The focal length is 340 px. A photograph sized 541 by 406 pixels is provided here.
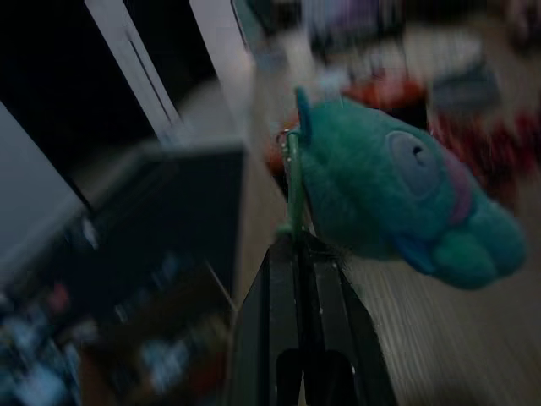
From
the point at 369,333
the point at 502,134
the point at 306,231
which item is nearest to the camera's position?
the point at 369,333

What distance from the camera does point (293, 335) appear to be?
0.218ft

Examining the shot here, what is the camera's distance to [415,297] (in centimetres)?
24.8

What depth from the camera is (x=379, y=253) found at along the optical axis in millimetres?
119

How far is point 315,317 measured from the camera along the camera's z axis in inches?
2.86

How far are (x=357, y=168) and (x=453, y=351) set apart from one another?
0.17 metres

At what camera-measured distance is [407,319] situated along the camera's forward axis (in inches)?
9.28

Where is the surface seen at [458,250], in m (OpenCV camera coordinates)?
(0.063, 0.016, 0.115)

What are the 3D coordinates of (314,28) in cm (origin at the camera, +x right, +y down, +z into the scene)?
(9.9, -40.3, 78.8)

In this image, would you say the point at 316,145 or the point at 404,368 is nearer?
the point at 316,145

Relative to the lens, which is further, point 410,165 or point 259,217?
point 259,217

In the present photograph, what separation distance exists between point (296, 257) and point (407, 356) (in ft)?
0.56

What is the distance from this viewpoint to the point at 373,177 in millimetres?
108

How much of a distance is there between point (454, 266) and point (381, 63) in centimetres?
57.3

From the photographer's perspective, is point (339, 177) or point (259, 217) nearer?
point (339, 177)

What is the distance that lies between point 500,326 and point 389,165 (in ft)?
0.57

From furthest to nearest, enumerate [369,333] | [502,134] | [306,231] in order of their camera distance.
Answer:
[502,134] → [306,231] → [369,333]

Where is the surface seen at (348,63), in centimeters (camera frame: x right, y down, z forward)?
(15.2, -27.5, 67.1)

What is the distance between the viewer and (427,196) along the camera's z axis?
11.1cm

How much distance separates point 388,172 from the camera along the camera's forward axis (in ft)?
0.35

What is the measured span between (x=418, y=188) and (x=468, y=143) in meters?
0.30

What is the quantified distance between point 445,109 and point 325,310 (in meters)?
0.42

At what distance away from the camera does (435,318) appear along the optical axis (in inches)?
9.07
